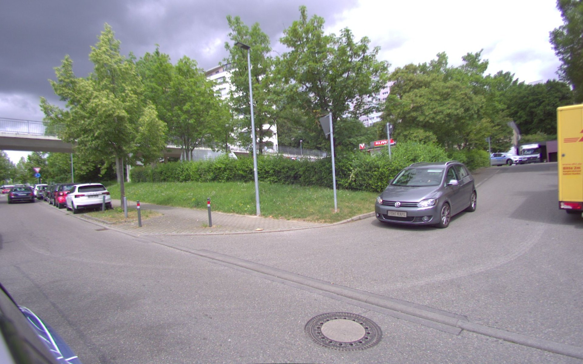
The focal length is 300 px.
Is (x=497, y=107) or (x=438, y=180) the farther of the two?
(x=497, y=107)

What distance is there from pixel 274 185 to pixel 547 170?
17.6 metres

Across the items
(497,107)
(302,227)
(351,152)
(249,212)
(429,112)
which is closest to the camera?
(302,227)

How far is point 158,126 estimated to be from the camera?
12.6m

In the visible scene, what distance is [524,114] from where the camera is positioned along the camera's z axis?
249 ft

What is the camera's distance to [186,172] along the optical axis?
21762mm

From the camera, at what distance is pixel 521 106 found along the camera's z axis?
7620 cm

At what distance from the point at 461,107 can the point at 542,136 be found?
73940 millimetres

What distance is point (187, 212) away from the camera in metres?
13.4

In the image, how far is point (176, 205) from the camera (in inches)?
622

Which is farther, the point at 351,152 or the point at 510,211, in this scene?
the point at 351,152

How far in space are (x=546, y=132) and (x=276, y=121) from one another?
279ft

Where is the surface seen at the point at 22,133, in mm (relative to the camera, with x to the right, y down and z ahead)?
(-22921, -4011, 26202)

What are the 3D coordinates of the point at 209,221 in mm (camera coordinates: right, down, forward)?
(-2666, 1370, 10489)

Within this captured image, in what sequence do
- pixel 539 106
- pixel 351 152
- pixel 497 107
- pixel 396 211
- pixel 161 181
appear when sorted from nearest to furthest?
1. pixel 396 211
2. pixel 351 152
3. pixel 497 107
4. pixel 161 181
5. pixel 539 106

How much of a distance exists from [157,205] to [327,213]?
1155 cm

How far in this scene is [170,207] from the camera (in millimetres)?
15946

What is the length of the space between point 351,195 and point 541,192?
6.98 m

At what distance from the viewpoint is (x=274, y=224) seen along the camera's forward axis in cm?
920

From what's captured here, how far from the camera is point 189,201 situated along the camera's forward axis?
51.8 feet

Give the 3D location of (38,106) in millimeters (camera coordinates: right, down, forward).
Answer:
(-10089, -2928, 12293)

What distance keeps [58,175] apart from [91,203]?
173 feet

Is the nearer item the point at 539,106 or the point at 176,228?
the point at 176,228
